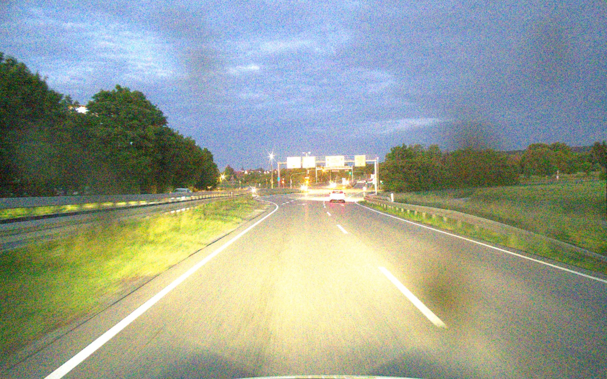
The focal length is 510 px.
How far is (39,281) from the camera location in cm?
730

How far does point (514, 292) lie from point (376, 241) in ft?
23.3

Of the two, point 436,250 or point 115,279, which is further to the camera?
point 436,250

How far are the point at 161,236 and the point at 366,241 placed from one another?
5.78 m

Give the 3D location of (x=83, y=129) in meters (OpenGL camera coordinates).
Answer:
(-24.96, 5.99, -56.73)

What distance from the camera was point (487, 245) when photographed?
1353 cm

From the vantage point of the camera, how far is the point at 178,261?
10407 mm

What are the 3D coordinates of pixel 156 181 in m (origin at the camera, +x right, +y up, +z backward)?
(-21.29, 0.61, -71.32)

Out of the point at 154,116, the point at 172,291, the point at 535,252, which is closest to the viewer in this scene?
the point at 172,291

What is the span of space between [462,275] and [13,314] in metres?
6.75

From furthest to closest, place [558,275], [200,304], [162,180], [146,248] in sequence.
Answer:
[162,180], [146,248], [558,275], [200,304]

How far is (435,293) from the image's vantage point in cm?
732

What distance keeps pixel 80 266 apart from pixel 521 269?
26.1 ft

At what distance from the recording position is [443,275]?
8.88m

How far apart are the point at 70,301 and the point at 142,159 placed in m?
53.0

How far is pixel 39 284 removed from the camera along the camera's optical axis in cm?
718

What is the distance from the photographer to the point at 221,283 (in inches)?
321

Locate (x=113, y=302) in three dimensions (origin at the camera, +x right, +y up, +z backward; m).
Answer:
(-2.66, -1.51, -6.96)

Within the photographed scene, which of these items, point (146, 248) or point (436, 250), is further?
point (436, 250)

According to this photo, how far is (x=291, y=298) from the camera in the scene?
7052 millimetres

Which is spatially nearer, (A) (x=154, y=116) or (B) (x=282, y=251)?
(B) (x=282, y=251)

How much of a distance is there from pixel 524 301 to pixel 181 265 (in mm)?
6327

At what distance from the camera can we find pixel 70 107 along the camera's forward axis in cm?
6058
